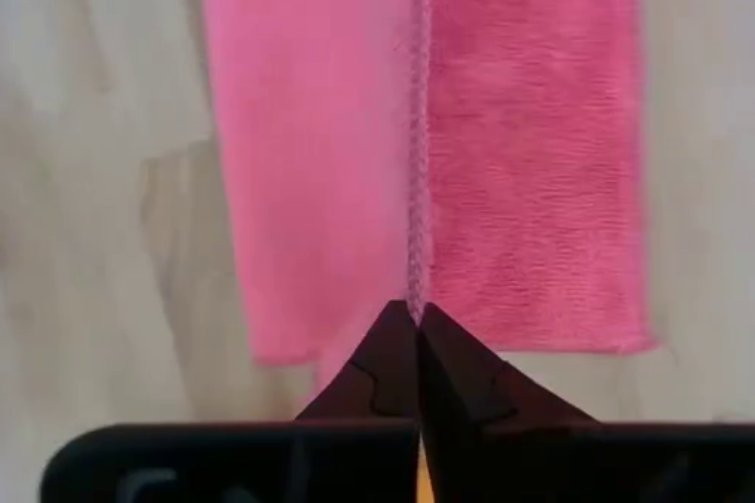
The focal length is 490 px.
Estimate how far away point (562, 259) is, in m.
0.172
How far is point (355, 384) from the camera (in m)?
0.068
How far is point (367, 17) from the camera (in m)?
0.182
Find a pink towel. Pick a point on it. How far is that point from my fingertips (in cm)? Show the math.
Where the fingertips would meet: pixel (422, 319), depth ≈ 10.9 cm
Pink towel: pixel (320, 63), depth ≈ 18.9 cm
Ahead = object depth − fingertip depth = 18.9 − 10.9 = 8.0 cm
Right of the fingertips ≈ -3.2 cm
Down from the fingertips ≈ -8.7 cm
Distance = √(ahead² + right² + down²) = √(8.0² + (-3.2)² + (-8.7)²) = 12.2 cm
